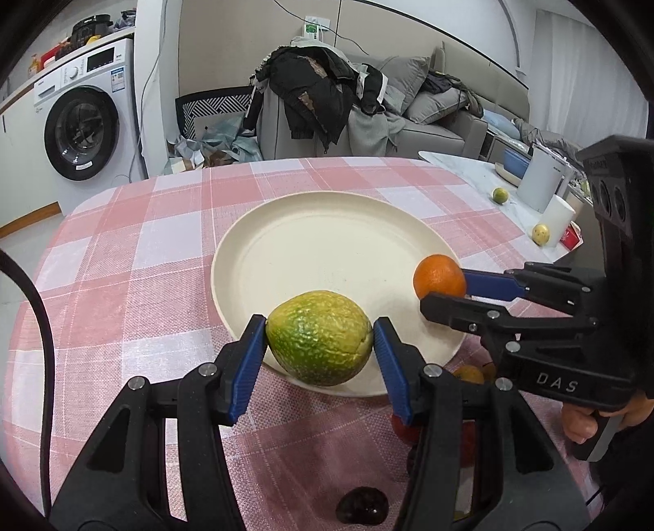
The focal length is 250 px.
the orange seen at (437, 273) to the cream plate seen at (359, 248) straight line - 91 mm
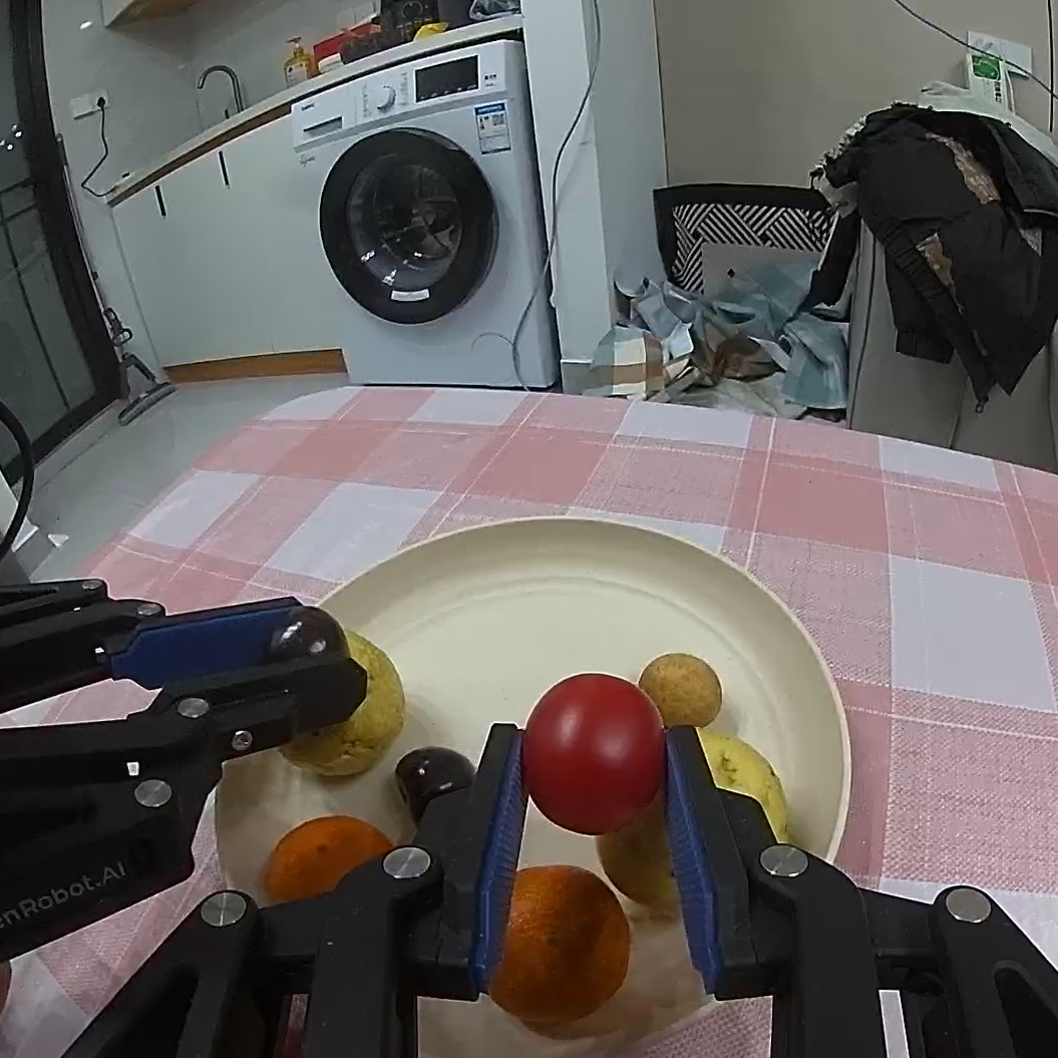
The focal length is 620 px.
the white washing machine seen at (421, 262) to the red tomato seen at (594, 737) straight line - 1418 mm
